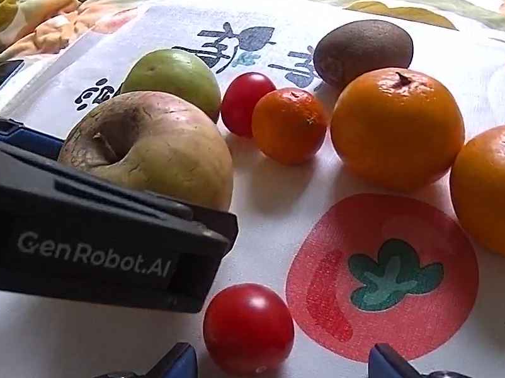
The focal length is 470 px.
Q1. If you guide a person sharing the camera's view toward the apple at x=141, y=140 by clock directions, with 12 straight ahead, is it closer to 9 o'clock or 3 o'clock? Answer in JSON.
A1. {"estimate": "9 o'clock"}

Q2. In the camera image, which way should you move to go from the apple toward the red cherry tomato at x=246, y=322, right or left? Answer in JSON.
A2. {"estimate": "right"}

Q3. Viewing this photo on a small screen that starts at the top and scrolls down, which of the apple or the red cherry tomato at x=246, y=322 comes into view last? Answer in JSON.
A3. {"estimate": "the red cherry tomato"}

